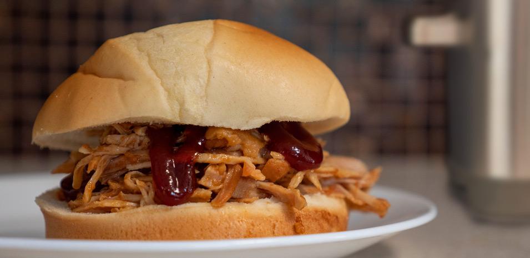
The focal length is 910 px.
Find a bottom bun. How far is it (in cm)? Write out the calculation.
Location: (195, 220)
Edges: (46, 222), (346, 218)
Apparent size = √((346 - 46)² + (222 - 218)²) = 300 px
Real size ≈ 10.5 cm
Depth = focal length × real size / apparent size = 910 × 10.5 / 300 = 31.9 cm
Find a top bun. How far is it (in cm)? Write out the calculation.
Location: (192, 84)
Edges: (48, 97), (332, 73)
Apparent size = √((332 - 48)² + (97 - 73)²) = 285 px
Real size ≈ 10.0 cm
Depth = focal length × real size / apparent size = 910 × 10.0 / 285 = 31.9 cm
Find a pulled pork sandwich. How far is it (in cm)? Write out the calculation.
Location: (199, 139)
Edges: (33, 136), (379, 170)
Apparent size = √((379 - 33)² + (170 - 136)²) = 348 px
Real size ≈ 12.4 cm
Depth = focal length × real size / apparent size = 910 × 12.4 / 348 = 32.4 cm
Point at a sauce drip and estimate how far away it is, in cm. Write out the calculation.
Location: (175, 162)
Edges: (170, 205), (178, 126)
Apparent size = √((178 - 170)² + (205 - 126)²) = 79 px
Real size ≈ 2.8 cm
Depth = focal length × real size / apparent size = 910 × 2.8 / 79 = 32.3 cm
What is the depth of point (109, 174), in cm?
33.6
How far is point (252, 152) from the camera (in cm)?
32.7
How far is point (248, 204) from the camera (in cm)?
32.1
